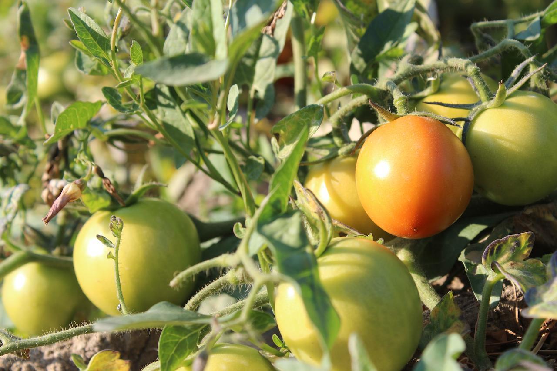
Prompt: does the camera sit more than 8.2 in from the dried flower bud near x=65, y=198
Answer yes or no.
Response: Yes

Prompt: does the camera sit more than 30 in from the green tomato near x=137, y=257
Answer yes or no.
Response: No

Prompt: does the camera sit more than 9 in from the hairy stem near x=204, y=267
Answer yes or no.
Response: Yes

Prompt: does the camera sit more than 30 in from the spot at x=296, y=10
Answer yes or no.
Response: No

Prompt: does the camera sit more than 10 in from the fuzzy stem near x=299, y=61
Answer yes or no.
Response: Yes

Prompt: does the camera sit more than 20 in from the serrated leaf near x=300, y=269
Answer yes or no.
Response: No

